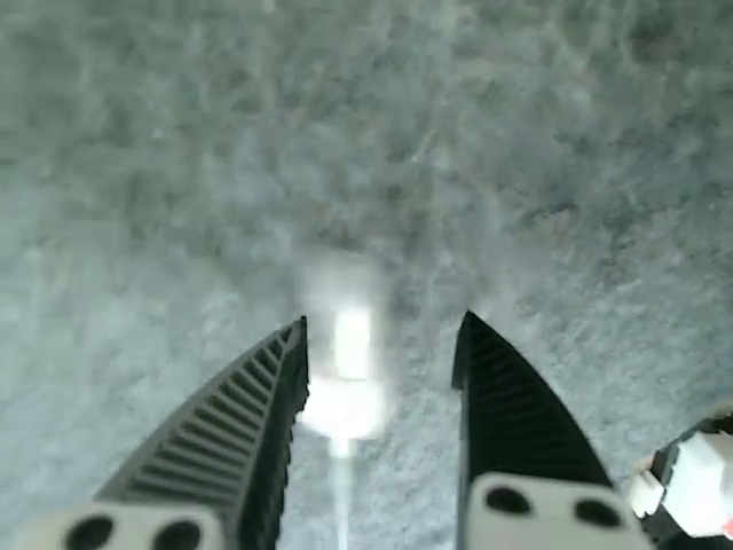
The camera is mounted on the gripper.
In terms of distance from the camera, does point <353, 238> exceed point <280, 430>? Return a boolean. true
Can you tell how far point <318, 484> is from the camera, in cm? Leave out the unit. 18.3
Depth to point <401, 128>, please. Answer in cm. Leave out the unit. 12.9
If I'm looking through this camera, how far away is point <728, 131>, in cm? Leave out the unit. 14.8
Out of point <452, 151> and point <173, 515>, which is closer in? point <173, 515>
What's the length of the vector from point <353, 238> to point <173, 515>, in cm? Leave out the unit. 8.4
